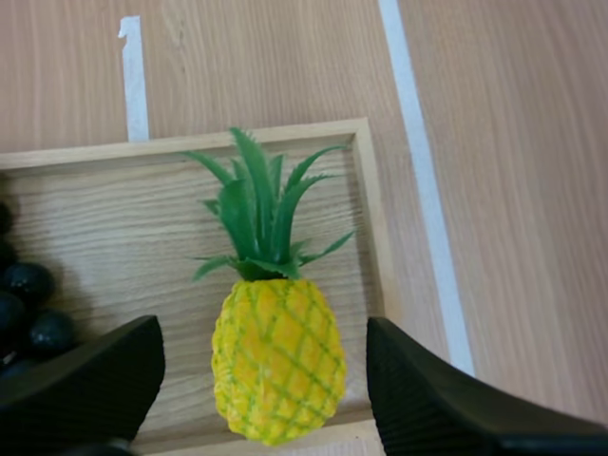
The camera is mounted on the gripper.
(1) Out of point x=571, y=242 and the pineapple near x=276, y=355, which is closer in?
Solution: Should be the pineapple near x=276, y=355.
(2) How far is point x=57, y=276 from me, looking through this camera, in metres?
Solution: 0.195m from the camera.
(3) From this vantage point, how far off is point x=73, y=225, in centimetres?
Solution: About 19.9cm from the camera.
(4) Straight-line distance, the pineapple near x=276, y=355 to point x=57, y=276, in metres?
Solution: The distance is about 0.137m.
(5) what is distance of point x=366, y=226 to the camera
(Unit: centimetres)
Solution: Estimated at 20.3cm.
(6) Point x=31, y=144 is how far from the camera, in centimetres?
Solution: Estimated at 21.4cm.
